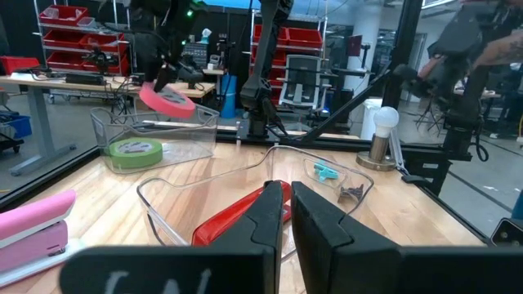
Grasp planning: width of the green tape roll in cm? Answer in JSON.
Answer:
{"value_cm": 6.2}
